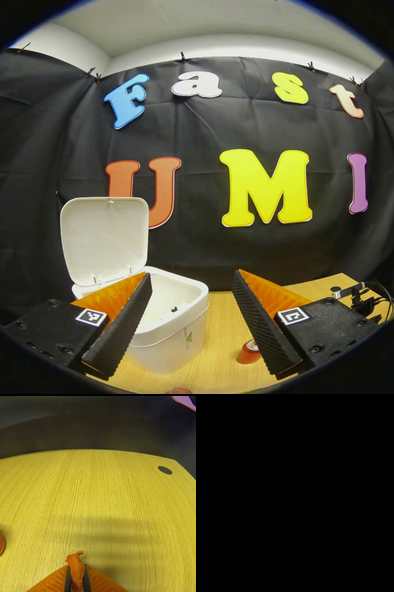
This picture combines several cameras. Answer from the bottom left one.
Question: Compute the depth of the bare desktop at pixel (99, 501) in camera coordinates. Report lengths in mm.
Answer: 244mm

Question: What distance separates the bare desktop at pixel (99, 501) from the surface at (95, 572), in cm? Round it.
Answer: 16cm

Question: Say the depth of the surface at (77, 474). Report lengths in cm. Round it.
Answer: 32cm

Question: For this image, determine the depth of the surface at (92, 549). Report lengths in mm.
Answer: 165mm

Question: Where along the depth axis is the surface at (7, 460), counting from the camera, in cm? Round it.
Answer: 41cm

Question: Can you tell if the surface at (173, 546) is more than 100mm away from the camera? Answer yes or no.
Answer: yes

